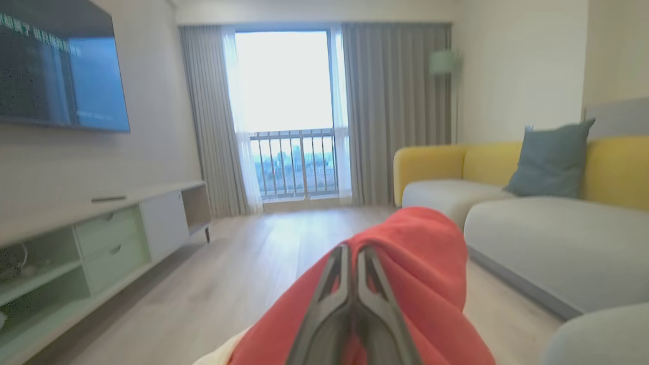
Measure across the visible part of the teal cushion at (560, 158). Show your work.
Real size ≈ 36.1 cm
Edge pixels: (521, 150), (585, 163)
Size in pixels = sqrt((585 - 521)^2 + (163 - 150)^2) = 65 px
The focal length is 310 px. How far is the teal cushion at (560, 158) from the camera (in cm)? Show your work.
Distance = focal length * real size / size in pixels = 310 * 36.1 / 65 = 172.2 cm
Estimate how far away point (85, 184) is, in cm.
162.0
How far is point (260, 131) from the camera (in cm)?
340.9
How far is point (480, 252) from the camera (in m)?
1.625
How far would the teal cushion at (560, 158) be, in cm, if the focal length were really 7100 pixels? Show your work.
Distance = focal length * real size / size in pixels = 7100 * 36.1 / 65 = 3943.2 cm
